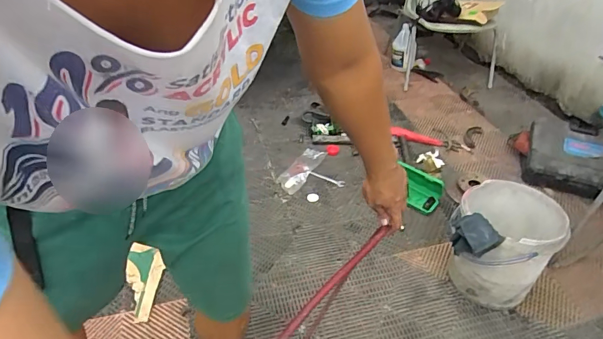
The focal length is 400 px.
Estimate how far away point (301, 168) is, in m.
1.80
